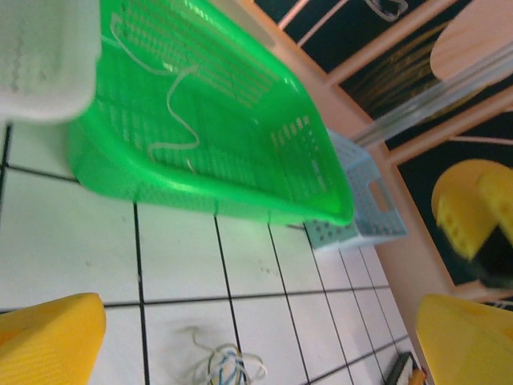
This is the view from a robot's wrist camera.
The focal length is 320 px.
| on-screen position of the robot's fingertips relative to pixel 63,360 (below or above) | above |
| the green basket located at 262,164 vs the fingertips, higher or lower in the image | higher |
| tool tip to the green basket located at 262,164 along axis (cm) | 39.4 |
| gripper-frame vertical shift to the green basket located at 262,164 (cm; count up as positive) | -10.5 |
